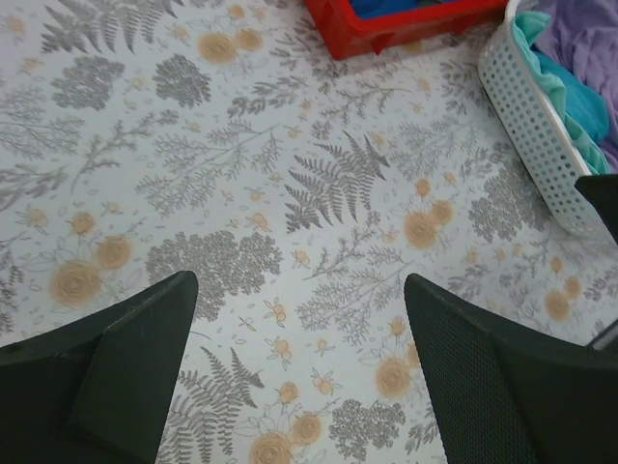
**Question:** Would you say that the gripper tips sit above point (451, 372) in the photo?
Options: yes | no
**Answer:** yes

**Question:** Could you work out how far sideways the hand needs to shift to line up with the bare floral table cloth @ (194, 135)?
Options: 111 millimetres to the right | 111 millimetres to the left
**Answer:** 111 millimetres to the left

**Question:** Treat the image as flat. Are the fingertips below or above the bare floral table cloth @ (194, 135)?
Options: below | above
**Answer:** below

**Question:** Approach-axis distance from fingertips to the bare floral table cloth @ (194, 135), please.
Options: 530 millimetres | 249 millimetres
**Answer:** 249 millimetres

